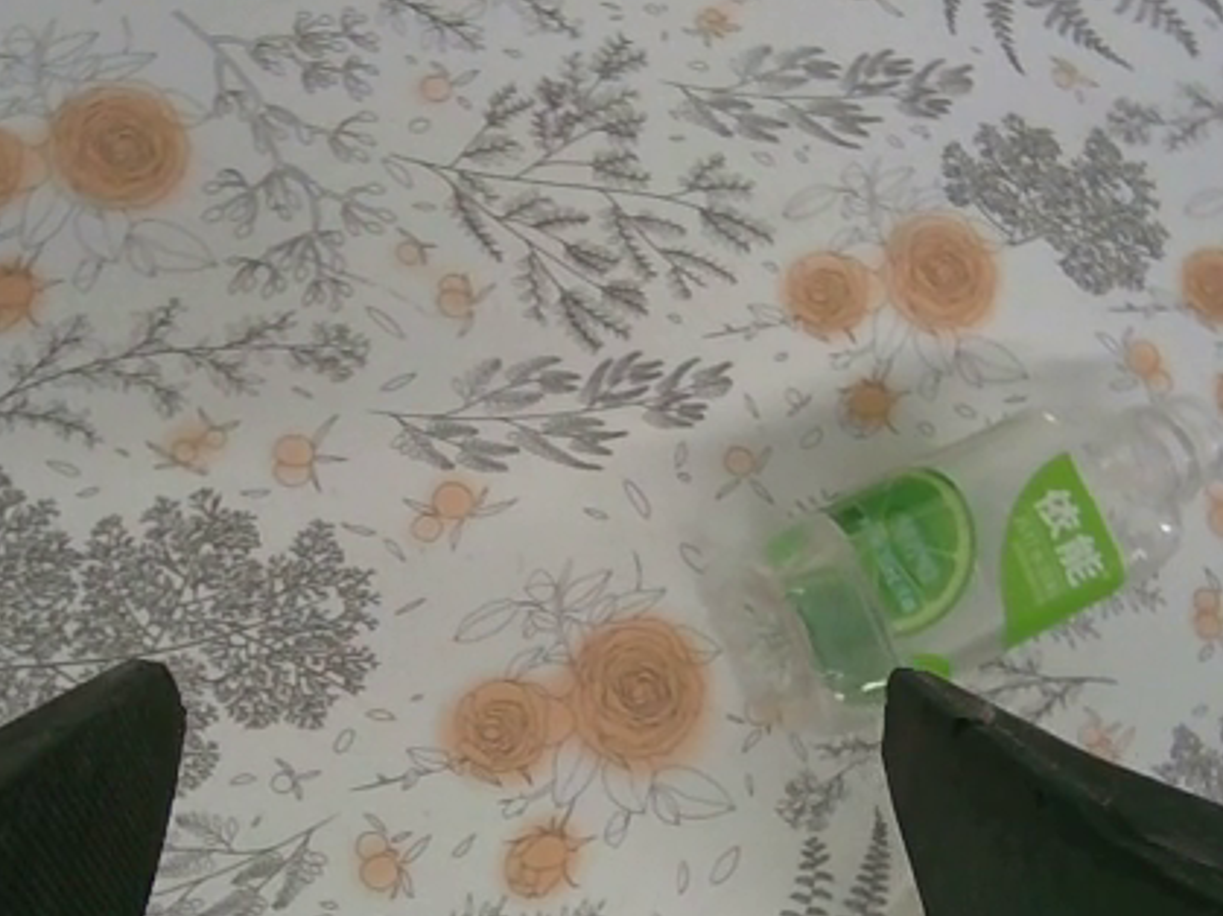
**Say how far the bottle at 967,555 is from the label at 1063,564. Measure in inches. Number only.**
1.1

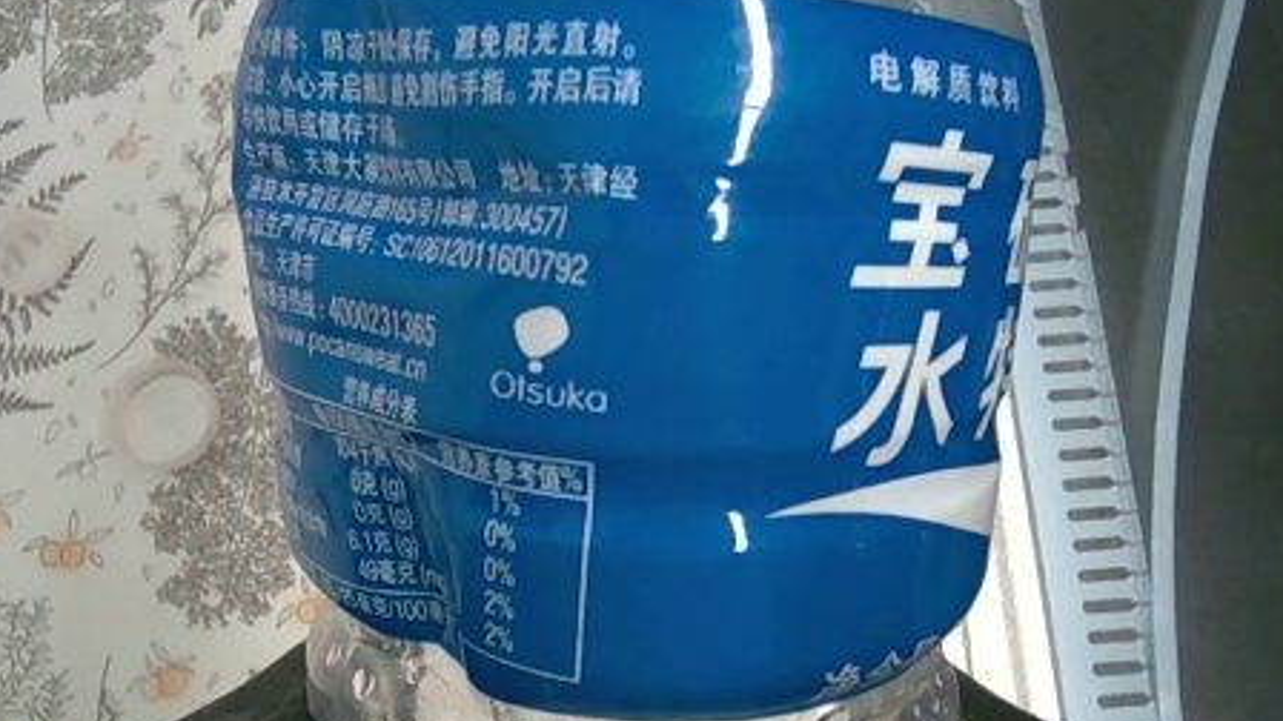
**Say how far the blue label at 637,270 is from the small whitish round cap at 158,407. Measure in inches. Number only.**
15.5

